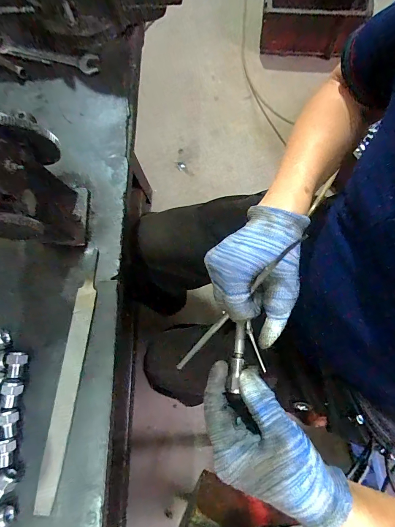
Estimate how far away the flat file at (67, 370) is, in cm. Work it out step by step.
Opposite edges: (96, 249), (41, 516)
Physical size ~ 32.6 cm
Size in the image = sqrt((96 - 41)**2 + (516 - 249)**2) = 273 px
Focal length ~ 310 px
Distance = focal length * physical size / size in the image = 310 * 32.6 / 273 = 37.0 cm
